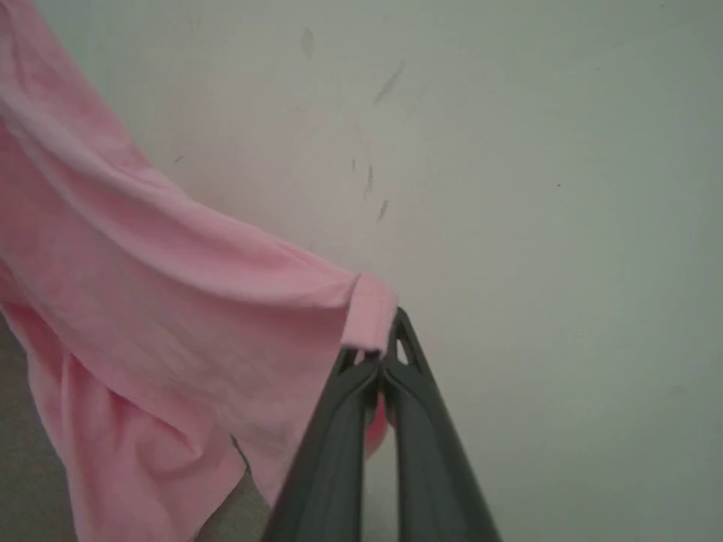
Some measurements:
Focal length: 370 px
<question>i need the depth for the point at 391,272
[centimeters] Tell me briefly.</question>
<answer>Roughly 23.6 cm.</answer>
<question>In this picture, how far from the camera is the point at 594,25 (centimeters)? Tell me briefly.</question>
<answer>17.0 cm.</answer>
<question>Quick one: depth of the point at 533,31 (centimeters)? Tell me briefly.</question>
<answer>Somewhere near 19.8 cm.</answer>
